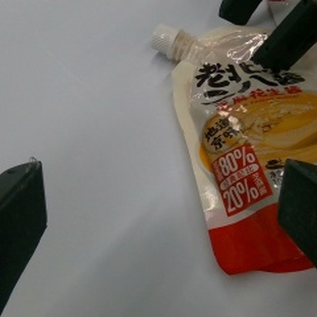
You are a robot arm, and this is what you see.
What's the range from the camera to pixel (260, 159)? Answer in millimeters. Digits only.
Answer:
136
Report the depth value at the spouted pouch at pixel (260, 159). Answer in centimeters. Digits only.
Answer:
13.6
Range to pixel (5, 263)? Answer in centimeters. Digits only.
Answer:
6.9
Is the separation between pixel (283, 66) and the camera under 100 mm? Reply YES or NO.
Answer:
NO
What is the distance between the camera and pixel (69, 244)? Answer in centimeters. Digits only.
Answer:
14.5
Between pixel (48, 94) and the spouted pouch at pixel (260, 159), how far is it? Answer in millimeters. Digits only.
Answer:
151
